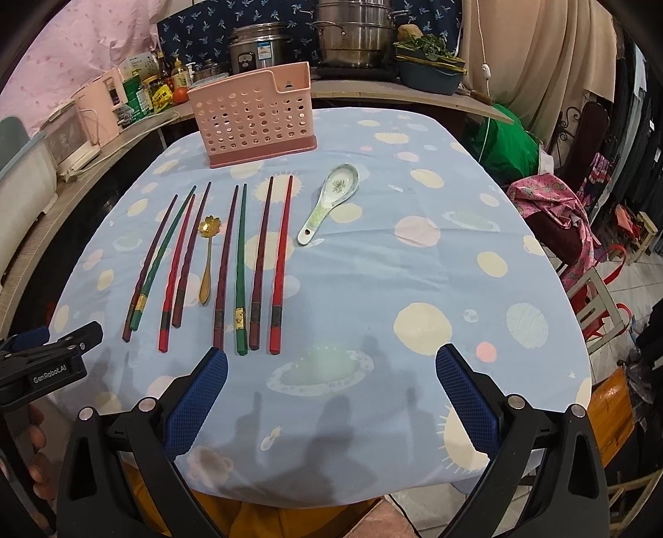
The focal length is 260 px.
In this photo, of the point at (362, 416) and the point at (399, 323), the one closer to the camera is the point at (362, 416).
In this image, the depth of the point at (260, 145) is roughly 35.5 cm.
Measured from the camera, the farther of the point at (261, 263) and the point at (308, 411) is the point at (261, 263).
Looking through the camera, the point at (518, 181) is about 70.9 cm away.
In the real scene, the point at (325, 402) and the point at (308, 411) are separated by 1.3 cm, point to point.
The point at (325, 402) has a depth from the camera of 16.1 cm.
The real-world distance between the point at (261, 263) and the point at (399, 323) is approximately 13.6 cm.
